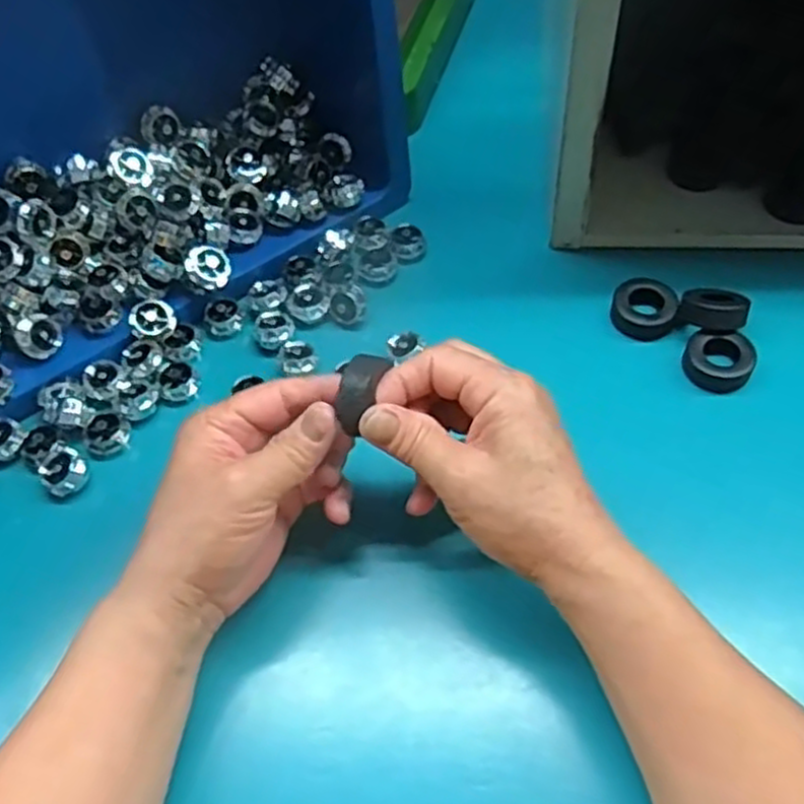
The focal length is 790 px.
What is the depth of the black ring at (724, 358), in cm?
44.8
